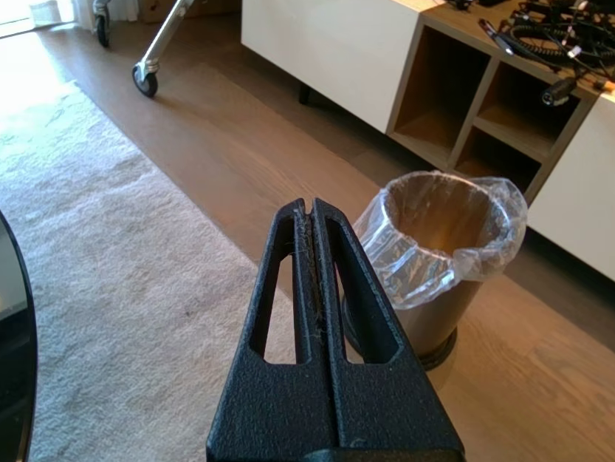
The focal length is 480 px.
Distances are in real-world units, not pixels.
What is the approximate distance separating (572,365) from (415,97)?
0.669 meters

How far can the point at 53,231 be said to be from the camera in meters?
1.034

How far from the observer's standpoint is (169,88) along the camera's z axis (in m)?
1.515

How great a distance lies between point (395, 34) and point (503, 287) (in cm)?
60.2

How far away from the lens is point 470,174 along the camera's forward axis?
3.706 feet

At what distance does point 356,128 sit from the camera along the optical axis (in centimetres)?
147.6

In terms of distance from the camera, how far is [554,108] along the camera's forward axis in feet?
3.463

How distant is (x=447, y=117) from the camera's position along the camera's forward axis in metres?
1.272

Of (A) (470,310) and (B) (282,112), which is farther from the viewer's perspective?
(B) (282,112)

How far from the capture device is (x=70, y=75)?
1.503 metres

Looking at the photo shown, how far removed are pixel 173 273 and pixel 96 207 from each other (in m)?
0.278

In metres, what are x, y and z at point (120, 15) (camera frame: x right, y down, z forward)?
(-0.722, -0.828, 1.833)

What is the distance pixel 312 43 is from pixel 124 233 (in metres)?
0.706

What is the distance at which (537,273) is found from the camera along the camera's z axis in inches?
44.33

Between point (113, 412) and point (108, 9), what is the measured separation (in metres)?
1.471

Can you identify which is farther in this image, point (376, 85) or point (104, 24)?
point (104, 24)

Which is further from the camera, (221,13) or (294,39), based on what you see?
(221,13)

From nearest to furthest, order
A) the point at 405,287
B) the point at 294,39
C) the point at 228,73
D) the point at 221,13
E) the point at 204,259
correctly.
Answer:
the point at 405,287, the point at 204,259, the point at 294,39, the point at 228,73, the point at 221,13

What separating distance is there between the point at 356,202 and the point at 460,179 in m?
0.436

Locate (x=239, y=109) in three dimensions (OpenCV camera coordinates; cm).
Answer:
(-21.0, -36.6, 147.6)

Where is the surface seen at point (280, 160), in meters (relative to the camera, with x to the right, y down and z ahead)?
(-0.076, -0.188, 1.322)

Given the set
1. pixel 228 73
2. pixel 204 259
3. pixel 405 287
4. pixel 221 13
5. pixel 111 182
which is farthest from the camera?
pixel 221 13

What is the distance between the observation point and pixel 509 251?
72.9 cm
